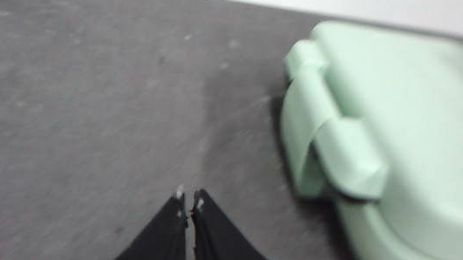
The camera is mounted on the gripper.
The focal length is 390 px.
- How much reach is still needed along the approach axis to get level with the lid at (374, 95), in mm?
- 154 millimetres
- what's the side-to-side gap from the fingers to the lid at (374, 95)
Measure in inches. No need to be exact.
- Right by 5 inches
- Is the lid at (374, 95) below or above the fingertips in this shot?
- Above
